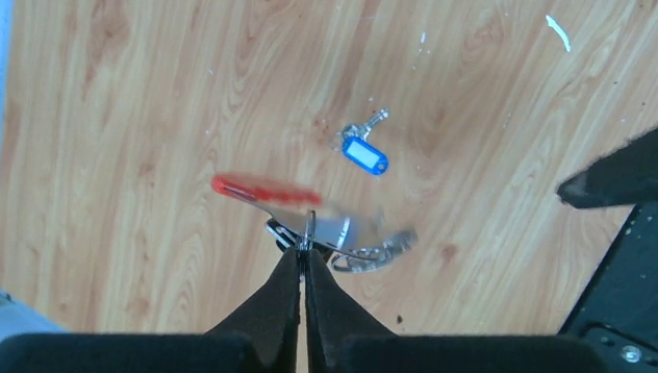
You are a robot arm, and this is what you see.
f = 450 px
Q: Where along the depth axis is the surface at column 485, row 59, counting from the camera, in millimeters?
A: 388 millimeters
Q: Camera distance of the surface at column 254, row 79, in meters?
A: 0.456 meters
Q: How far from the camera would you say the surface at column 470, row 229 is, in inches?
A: 16.6 inches
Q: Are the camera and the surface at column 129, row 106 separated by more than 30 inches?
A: nope
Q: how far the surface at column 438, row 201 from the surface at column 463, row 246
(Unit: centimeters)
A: 4.8 centimeters
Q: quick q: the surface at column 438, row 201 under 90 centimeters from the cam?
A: yep
